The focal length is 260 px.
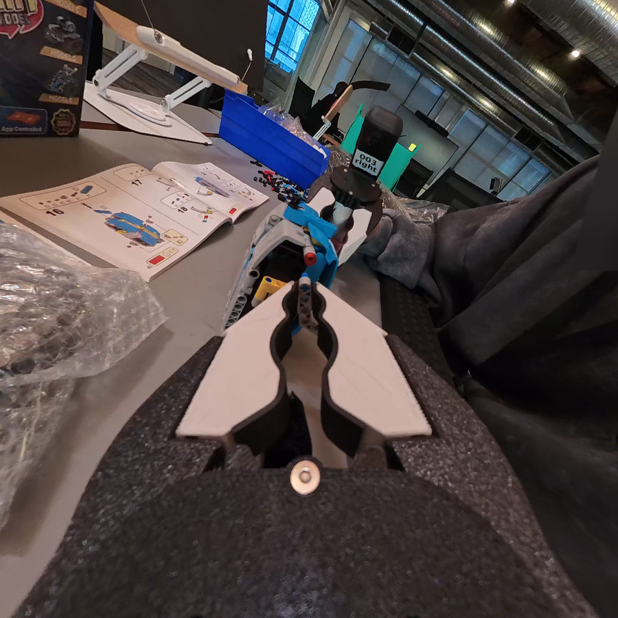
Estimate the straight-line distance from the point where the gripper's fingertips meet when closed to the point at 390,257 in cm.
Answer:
36.0

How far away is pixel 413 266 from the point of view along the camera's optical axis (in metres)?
0.474

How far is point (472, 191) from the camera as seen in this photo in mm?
1473

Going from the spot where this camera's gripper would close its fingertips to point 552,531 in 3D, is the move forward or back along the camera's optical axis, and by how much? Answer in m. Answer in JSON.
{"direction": "forward", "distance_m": 0.049}

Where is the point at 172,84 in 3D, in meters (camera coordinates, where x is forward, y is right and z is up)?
(3.487, -1.838, 3.020)

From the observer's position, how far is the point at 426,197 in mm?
1638

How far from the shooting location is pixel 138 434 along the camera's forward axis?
63 millimetres

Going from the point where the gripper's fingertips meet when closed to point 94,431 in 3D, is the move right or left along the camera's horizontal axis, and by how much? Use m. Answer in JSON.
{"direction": "left", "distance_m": 0.114}

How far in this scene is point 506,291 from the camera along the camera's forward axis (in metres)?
0.339

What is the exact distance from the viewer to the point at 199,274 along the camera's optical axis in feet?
0.871

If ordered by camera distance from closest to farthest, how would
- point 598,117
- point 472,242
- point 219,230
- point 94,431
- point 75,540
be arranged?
point 75,540 < point 94,431 < point 219,230 < point 472,242 < point 598,117

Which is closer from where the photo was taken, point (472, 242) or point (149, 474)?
point (149, 474)

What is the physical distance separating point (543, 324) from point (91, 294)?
0.418m

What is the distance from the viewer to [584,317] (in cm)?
26.8

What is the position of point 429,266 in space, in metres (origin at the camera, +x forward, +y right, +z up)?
(0.486, 0.225, 0.081)

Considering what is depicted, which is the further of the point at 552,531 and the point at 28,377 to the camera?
the point at 552,531

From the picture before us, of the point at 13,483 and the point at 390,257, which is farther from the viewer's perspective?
the point at 390,257

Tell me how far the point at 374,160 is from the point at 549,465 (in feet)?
1.209

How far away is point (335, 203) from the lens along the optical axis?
361 millimetres

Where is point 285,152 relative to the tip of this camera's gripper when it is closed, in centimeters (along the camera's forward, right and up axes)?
(51.4, -5.9, 38.9)

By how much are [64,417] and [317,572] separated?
161mm

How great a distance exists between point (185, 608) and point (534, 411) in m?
0.370

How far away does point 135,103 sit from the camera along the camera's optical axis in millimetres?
505

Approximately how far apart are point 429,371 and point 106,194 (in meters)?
0.341

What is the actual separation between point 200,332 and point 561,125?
22.498 feet

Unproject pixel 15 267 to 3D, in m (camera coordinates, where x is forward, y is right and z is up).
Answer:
(0.132, -0.149, 0.021)

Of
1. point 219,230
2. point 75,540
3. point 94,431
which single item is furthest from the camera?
point 219,230
